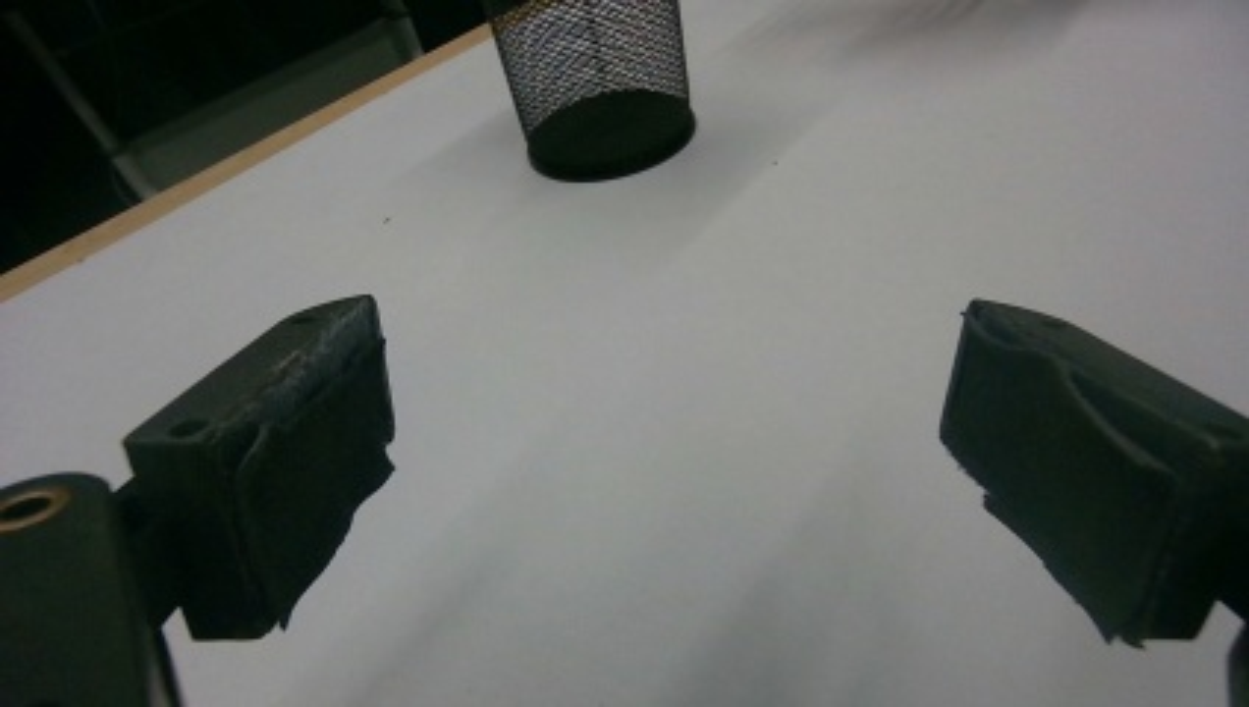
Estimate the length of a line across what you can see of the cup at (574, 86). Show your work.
Actual size ~ 7.5 cm
Edge pixels: (514, 94), (683, 72)
Size in pixels = sqrt((683 - 514)**2 + (94 - 72)**2) = 170 px
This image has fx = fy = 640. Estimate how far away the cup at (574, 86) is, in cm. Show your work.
Depth = focal length * actual size / size in pixels = 640 * 7.5 / 170 = 28.2 cm
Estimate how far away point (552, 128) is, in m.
0.28
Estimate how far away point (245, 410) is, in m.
0.07
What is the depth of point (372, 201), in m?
0.32
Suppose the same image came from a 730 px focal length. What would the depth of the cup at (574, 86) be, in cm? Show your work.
Depth = focal length * actual size / size in pixels = 730 * 7.5 / 170 = 32.2 cm
